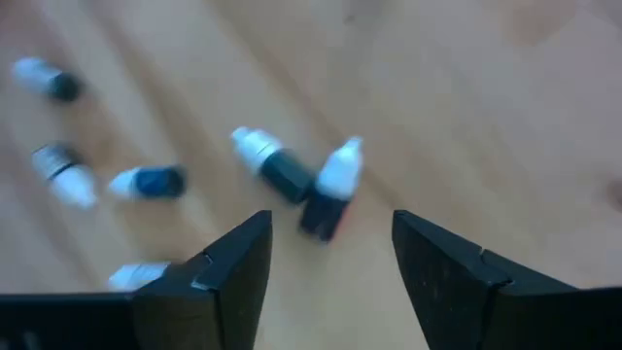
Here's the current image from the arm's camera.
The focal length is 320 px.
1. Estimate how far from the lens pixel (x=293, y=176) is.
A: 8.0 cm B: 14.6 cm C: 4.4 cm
B
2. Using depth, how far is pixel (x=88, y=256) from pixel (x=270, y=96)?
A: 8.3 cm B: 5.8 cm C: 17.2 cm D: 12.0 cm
C
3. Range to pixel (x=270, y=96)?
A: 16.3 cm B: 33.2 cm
A
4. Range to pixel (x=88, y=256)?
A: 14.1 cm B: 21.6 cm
B
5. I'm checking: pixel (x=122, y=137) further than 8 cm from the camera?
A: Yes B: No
A
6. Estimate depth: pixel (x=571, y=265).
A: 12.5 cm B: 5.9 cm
A
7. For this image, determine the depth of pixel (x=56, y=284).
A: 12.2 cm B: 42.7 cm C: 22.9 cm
C
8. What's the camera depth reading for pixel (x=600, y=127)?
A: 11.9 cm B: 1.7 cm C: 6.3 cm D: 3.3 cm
A
